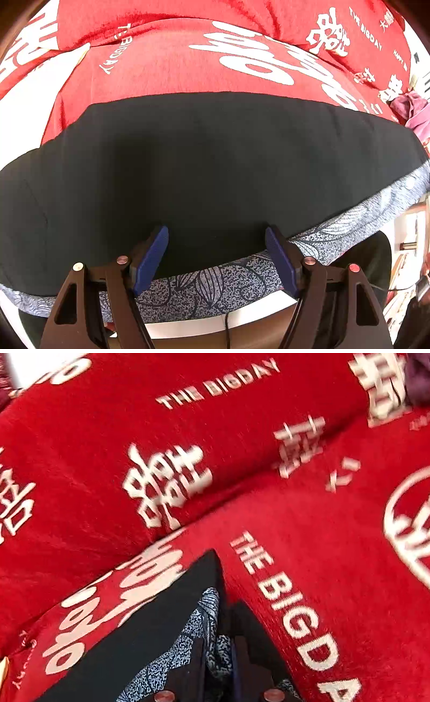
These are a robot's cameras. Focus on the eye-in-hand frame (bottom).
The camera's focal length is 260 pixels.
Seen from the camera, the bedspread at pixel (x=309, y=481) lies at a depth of 51.7 centimetres.
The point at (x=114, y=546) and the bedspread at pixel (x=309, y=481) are 43.6 centimetres apart.
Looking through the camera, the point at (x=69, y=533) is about 51.9 centimetres away.
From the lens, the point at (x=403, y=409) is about 64.1 centimetres away.
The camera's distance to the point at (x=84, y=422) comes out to 51.1 centimetres.
